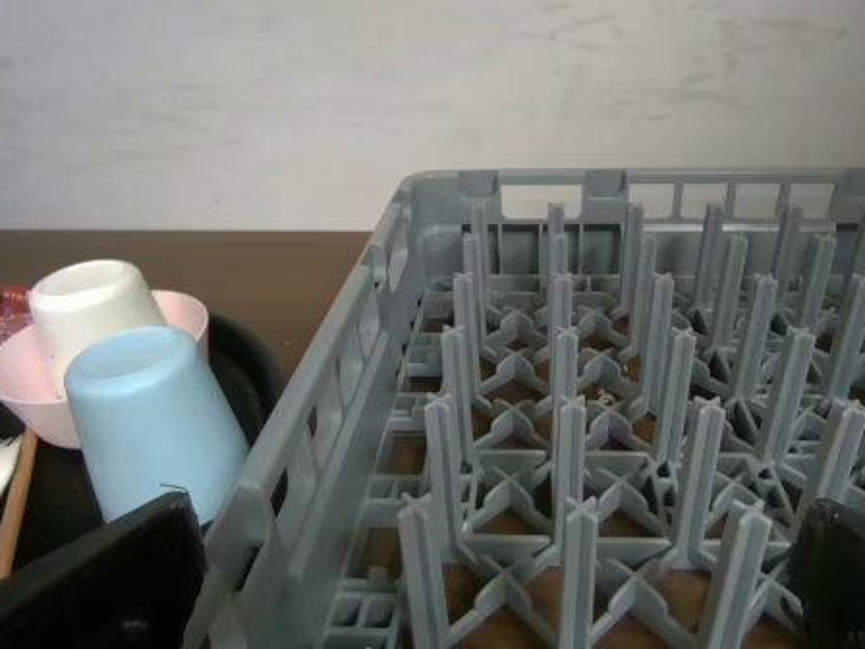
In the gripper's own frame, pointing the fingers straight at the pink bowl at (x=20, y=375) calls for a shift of 0.281 m to the left and 0.121 m down.
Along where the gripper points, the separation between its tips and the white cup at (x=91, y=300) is 0.241 m.
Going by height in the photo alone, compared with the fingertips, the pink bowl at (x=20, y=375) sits higher.
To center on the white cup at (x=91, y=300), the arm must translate left.
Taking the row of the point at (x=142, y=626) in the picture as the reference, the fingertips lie above it.
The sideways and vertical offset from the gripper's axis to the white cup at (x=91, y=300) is 0.227 m to the left and 0.073 m down.
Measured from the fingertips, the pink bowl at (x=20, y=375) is 0.389 m away.
